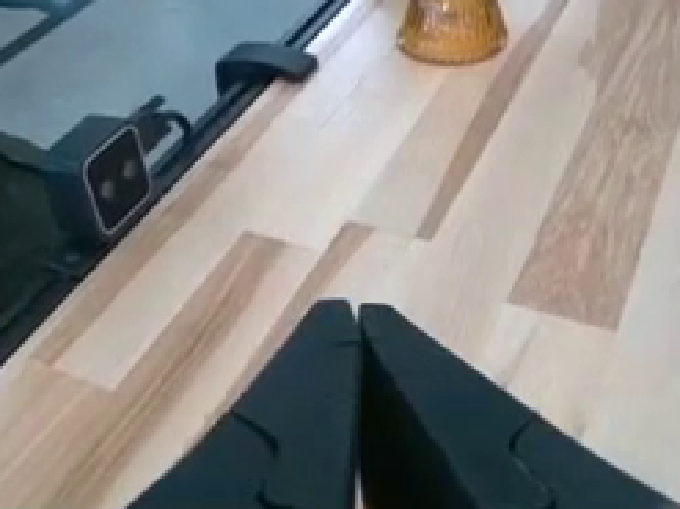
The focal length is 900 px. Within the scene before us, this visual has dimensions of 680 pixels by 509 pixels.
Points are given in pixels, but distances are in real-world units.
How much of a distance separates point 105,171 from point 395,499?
0.352 metres

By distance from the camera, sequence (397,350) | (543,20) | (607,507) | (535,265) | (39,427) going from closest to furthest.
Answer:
(607,507), (397,350), (39,427), (535,265), (543,20)

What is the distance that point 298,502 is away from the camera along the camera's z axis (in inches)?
2.44

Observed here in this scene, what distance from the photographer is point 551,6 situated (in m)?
0.601

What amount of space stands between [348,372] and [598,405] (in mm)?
288

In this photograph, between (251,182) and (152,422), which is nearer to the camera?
(152,422)

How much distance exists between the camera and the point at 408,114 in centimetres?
51.1

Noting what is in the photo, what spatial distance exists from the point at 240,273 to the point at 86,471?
11.9 centimetres

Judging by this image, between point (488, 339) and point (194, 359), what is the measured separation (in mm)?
123

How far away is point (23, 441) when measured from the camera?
0.349 metres

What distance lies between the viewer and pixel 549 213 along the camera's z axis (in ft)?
1.443

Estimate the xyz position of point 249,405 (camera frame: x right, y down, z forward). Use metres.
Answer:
(-0.008, 0.013, 0.077)

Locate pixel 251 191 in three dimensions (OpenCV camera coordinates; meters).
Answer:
(-0.047, -0.033, 0.464)

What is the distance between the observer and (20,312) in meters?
0.402

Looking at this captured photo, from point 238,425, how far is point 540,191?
397mm

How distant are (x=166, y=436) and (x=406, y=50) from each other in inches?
12.34

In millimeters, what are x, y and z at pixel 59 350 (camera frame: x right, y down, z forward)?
(-122, 42, 385)

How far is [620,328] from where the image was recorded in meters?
0.381

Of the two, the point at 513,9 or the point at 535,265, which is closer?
the point at 535,265

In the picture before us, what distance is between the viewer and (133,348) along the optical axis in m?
0.384

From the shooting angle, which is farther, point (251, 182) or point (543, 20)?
point (543, 20)

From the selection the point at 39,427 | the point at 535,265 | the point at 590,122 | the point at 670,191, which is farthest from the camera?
the point at 590,122

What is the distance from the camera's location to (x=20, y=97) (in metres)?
2.193
